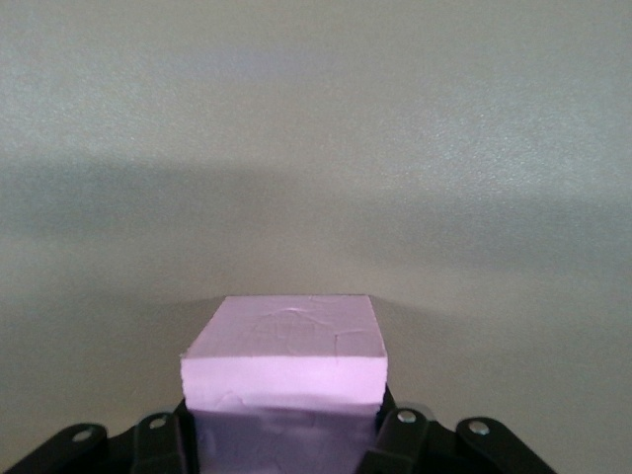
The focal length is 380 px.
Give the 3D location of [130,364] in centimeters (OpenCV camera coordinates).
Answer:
(-8.8, 5.9, 17.7)

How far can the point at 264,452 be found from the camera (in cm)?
11.6

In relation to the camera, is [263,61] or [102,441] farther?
[263,61]

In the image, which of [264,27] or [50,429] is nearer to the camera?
[264,27]

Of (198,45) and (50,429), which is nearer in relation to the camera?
(198,45)

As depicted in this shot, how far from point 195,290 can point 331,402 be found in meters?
0.086

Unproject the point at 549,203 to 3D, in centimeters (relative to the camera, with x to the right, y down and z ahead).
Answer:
(10.1, -1.5, 16.6)

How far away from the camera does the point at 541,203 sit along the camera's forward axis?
166 mm

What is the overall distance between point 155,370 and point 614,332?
21.5cm

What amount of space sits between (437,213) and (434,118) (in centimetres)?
4.0

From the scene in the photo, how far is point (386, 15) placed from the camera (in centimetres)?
15.2

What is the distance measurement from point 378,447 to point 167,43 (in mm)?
163

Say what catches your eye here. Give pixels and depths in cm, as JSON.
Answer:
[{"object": "pink block", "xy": [284, 357], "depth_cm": 11.1}]

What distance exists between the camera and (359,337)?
12.5 cm

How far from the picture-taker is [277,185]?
16.3cm

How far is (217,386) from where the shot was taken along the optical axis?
0.112m

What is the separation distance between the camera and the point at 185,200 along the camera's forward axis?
0.539ft

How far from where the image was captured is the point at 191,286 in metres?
0.171
